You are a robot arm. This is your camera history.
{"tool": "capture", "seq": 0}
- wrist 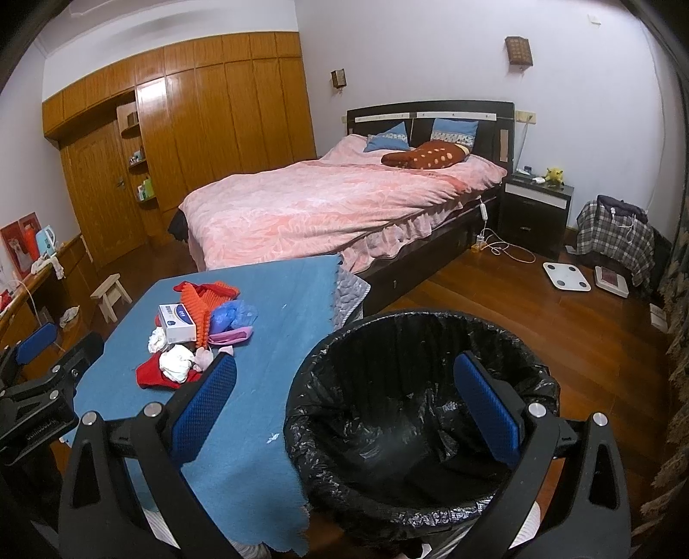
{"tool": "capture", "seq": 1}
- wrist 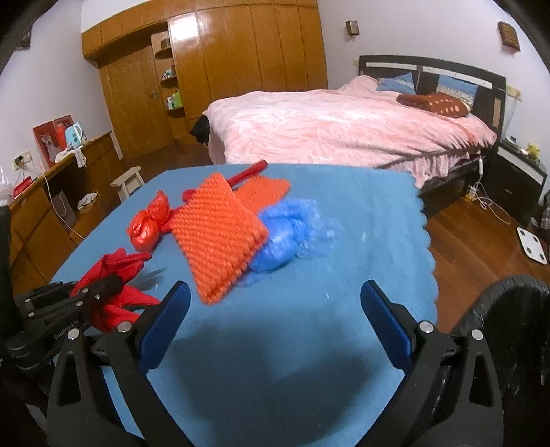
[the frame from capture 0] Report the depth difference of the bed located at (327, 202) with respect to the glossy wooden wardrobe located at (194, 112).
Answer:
Around -1265 mm
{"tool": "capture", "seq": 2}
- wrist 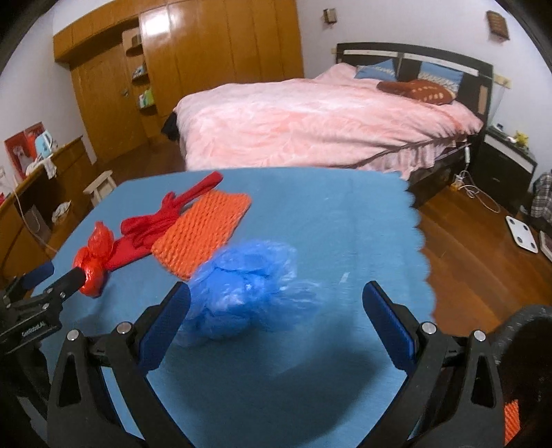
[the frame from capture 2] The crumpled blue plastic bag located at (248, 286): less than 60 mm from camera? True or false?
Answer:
False
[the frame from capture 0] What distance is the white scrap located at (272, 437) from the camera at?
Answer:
Around 274 mm
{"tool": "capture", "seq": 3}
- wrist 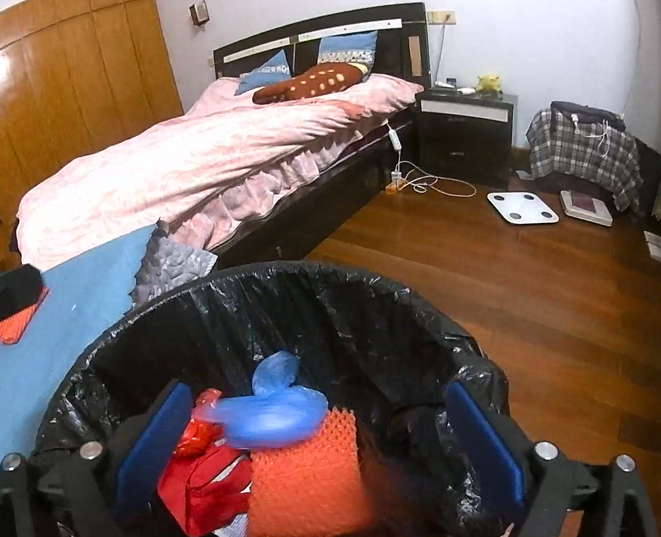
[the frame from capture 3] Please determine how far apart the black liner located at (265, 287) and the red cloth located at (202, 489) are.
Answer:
Around 203 mm
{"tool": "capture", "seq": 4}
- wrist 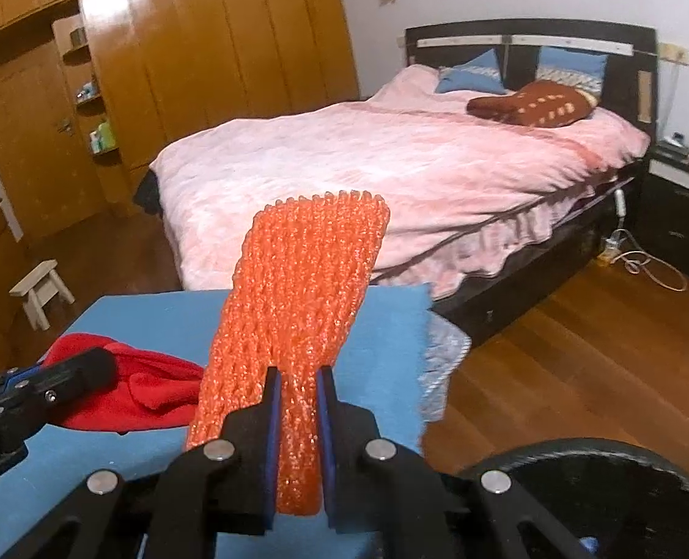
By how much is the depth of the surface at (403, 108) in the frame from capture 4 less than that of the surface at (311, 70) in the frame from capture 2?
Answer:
733 mm
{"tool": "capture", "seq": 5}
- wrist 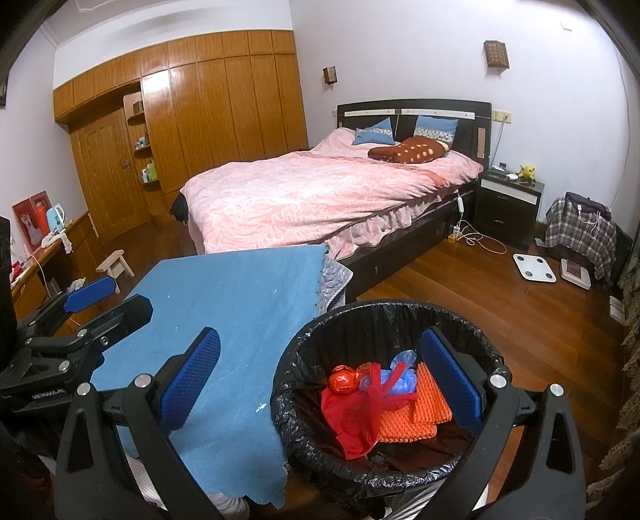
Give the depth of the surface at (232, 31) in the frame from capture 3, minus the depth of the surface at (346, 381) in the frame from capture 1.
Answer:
2067 mm
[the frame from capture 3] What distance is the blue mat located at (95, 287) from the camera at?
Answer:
Around 372 mm
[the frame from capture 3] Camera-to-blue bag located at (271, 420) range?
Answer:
Around 242 mm
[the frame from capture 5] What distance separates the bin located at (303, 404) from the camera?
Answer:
Around 307 mm
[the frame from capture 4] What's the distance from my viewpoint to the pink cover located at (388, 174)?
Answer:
Around 856 mm
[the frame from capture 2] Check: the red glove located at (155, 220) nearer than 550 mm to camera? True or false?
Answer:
True
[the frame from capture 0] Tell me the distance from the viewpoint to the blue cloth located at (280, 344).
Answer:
Around 421 mm
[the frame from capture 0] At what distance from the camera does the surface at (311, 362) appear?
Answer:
Around 351 mm
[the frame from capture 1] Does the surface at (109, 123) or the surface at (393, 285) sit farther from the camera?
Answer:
The surface at (109, 123)
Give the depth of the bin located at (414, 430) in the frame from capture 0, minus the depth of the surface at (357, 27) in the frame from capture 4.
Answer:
-2547 mm
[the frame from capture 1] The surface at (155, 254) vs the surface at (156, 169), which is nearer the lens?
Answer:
The surface at (155, 254)
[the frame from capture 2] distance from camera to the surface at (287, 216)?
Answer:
Around 246 mm
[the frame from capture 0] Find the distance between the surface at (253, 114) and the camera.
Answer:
Around 2748 mm
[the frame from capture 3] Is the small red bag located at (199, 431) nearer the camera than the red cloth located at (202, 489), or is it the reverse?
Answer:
The red cloth
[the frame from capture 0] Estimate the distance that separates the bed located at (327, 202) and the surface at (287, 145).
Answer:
Around 2839 mm
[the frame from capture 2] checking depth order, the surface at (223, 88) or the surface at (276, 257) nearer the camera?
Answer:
The surface at (276, 257)
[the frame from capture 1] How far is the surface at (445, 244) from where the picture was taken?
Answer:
Around 780 mm
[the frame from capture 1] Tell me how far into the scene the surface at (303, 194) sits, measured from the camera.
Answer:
Around 317 mm
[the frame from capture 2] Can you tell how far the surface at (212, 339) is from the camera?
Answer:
Around 145 mm
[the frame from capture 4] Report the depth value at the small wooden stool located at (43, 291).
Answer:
Around 1489 mm
